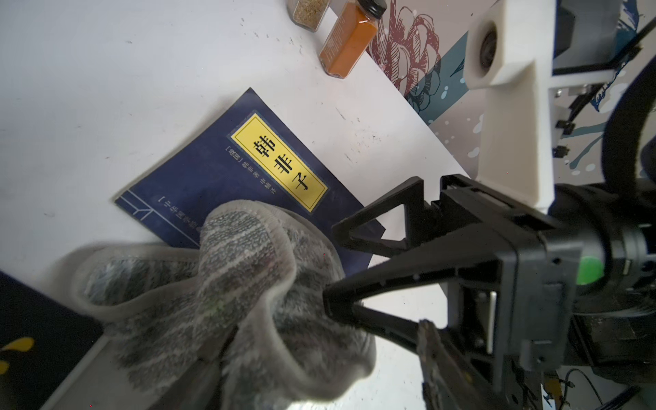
1. Tell me the horizontal and vertical moves to align the end effector with the yellow title label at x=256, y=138. Answer in mm. Answer in a sentence.
Go 62mm to the left and 43mm up.
2. The navy book at x=247, y=160 is on the left or the right of the end effector? Tell me briefly.
Should be left.
3. Ignoring left-right and up-down, how far ahead of the fingers along the tool axis is the grey fuzzy cloth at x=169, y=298? Answer in mm. Tell me briefly.
36mm along the approach axis.
4. Relative to the hand, does the grey fuzzy cloth fall on the left or right? Tell me briefly.
Going by the photo, left.
5. Along the gripper's forward direction, how far do the fingertips have left to the yellow title label? Answer in mm. Tell me briefly.
Looks like 142mm.
6. From the fingertips, how far forward (along the gripper axis) is the navy book at x=247, y=160? Answer in mm. Tell me briefly.
Roughly 129mm ahead of the tips.
